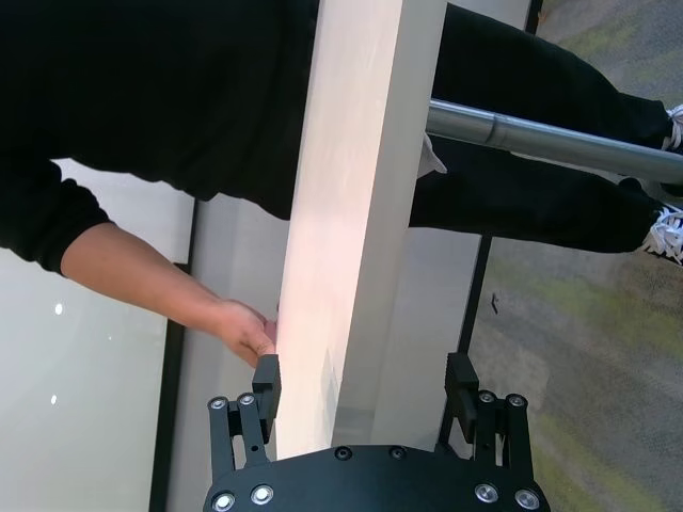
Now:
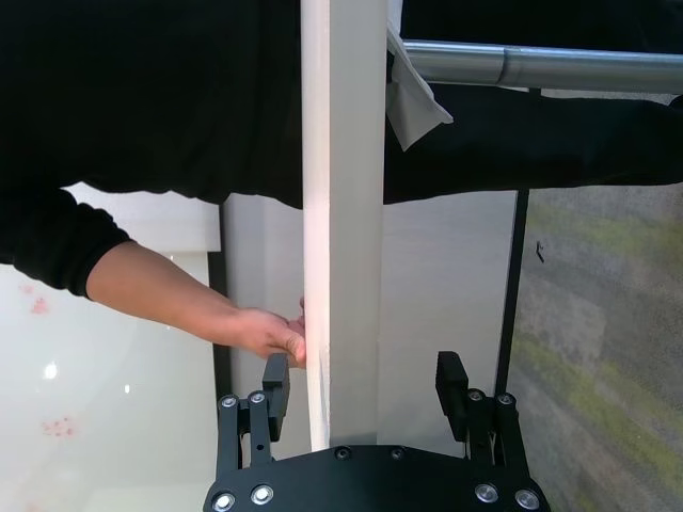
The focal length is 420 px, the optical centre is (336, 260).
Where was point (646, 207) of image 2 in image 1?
[592, 273]
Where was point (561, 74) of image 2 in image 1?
[538, 144]
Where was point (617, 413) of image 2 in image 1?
[552, 464]
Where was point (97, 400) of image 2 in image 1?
[27, 405]
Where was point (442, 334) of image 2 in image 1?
[395, 373]
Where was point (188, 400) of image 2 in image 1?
[128, 414]
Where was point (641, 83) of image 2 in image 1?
[601, 162]
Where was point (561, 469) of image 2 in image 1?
out of view
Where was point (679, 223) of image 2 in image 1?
[619, 291]
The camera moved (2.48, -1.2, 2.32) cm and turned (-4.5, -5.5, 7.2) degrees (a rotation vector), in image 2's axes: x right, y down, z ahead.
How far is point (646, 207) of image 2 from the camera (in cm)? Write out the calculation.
Match in image 1: (592, 273)
Lens distortion: small
Corrected for the turn = (592, 273) rotated by (4.5, 5.5, -7.2) degrees = (649, 203)
Disparity in y = 203 - 207 = -4 px, too small to triangulate
Estimated depth: about 94.0 cm
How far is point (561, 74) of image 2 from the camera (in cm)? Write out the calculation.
Match in image 1: (538, 144)
Lens distortion: small
Corrected for the turn = (538, 144) rotated by (4.5, 5.5, -7.2) degrees = (577, 71)
Disparity in x = 577 - 561 = 16 px
Pixels from centre = 577 - 336 = 241 px
Depth = (focal length * move right - pixels from centre * move ahead) / disparity = (420 * 2.48 - 241 * 2.32) / 16 = (1041.6 - 559.12) / 16 = 482.48 / 16 = 30.2 cm
